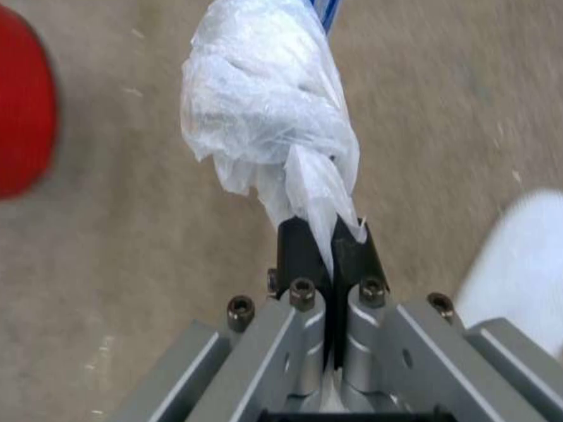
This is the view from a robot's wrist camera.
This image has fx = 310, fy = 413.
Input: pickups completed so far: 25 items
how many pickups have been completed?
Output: 25 items have been picked up so far.
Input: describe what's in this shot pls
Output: A gripper with black fingertips pinches a crumpled white plastic piece above a brownish floor, with a blurry red object at the left and a white one at the right.
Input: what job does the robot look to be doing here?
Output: Picking up crumpled plastic
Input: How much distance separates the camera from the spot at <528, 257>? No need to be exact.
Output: Roughly 35 centimeters
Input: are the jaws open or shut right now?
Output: They're closed, pinching the end of the plastic.
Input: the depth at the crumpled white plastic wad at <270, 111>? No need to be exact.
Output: Roughly 11 centimeters
